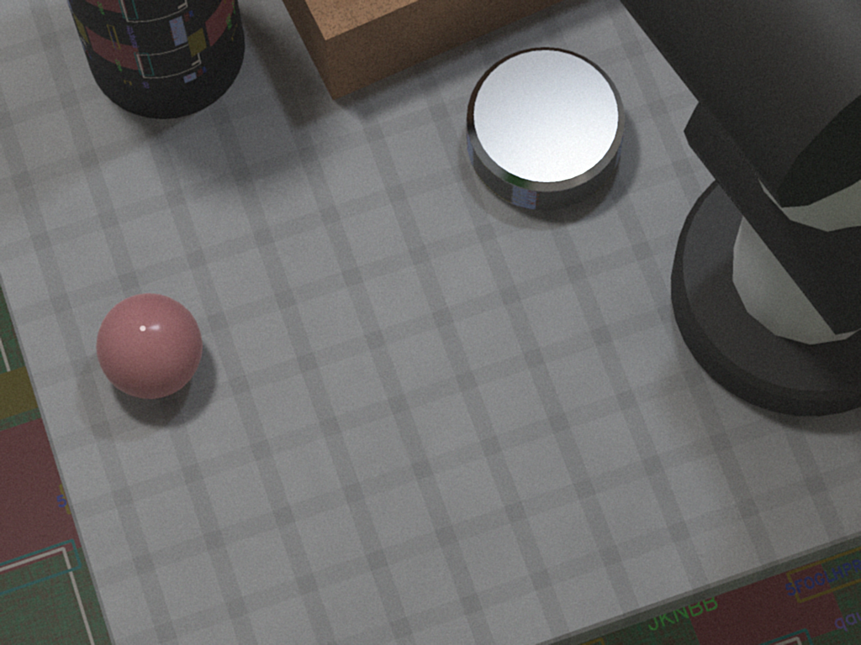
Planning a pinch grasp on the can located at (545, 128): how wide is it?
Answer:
Approx. 0.3ft
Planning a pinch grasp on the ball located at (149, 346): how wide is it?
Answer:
Approx. 0.2ft
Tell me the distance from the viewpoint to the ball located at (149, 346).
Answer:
Approx. 4.0ft
